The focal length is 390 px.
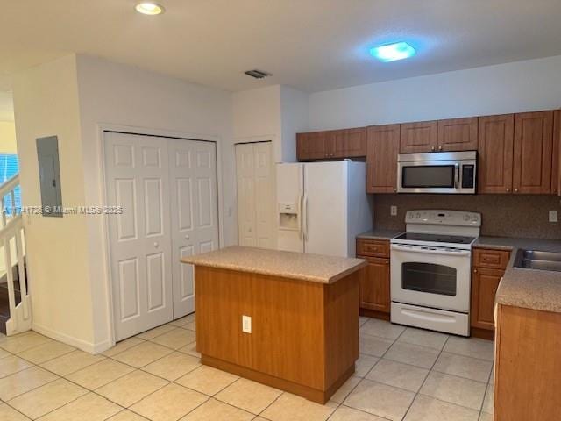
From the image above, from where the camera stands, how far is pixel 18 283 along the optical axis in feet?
15.0

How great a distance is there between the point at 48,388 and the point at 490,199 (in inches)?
166

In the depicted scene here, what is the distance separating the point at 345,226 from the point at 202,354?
182 cm

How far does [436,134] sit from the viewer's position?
12.5 feet

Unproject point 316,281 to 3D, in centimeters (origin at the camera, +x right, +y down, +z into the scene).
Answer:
(22, 43, 237)

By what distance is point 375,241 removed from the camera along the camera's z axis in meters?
4.02

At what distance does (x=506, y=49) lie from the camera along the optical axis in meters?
3.31

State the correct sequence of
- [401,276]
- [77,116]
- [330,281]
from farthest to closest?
[401,276] → [77,116] → [330,281]

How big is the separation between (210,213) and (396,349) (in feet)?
8.18

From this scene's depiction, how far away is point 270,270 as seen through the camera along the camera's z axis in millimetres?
2582

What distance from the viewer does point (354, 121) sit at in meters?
4.59

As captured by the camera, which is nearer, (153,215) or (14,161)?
(153,215)

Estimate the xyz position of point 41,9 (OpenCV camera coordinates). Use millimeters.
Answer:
(-1458, -1228, 2359)

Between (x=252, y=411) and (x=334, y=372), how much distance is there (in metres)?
0.60

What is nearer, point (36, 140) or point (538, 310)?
point (538, 310)

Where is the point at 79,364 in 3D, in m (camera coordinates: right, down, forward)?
(-1.67, 1.28, 3.21)

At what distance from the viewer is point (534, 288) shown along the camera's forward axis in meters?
1.99

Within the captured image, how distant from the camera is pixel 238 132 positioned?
478 cm

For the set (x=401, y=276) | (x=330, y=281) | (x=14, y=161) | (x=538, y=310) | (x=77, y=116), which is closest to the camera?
(x=538, y=310)

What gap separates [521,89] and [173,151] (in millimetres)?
3487

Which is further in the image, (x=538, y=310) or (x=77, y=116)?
(x=77, y=116)

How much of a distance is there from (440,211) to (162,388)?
314 cm

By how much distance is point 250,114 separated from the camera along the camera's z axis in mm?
4668
